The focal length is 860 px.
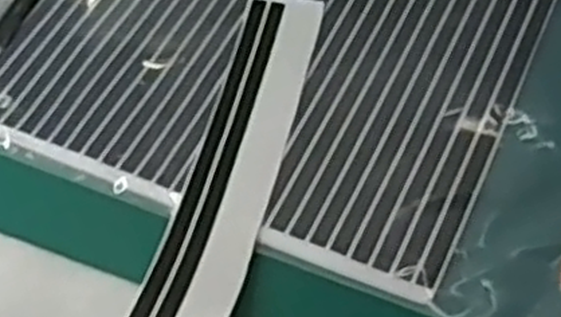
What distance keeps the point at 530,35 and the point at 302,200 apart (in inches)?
6.04

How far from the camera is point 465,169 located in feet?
1.303

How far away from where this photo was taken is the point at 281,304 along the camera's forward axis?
0.358 meters

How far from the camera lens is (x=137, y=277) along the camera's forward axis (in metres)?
0.371

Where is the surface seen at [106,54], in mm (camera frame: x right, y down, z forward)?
(-91, -55, 455)

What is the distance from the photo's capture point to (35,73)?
1.478ft

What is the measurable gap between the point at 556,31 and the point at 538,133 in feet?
0.235

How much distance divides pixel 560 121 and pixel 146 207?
198 mm

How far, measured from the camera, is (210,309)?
35.1cm

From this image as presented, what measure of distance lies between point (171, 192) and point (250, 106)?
6.0cm

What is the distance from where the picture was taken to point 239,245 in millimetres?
375

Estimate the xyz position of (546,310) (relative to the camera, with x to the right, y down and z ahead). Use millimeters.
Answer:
(109, 63, 349)

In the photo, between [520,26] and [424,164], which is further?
[520,26]

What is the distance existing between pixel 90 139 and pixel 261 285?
120mm

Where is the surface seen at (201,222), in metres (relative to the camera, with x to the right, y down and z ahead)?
(-0.035, 0.028, 0.383)

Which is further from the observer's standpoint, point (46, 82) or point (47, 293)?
point (46, 82)

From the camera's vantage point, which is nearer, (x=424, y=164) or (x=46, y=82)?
(x=424, y=164)

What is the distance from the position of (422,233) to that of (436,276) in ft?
0.070

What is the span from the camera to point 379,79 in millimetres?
428

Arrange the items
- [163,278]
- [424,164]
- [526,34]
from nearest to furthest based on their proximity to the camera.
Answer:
1. [163,278]
2. [424,164]
3. [526,34]

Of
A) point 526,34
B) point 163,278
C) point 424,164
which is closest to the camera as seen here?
point 163,278

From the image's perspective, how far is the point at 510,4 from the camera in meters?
0.450

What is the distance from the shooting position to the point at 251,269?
1.210ft
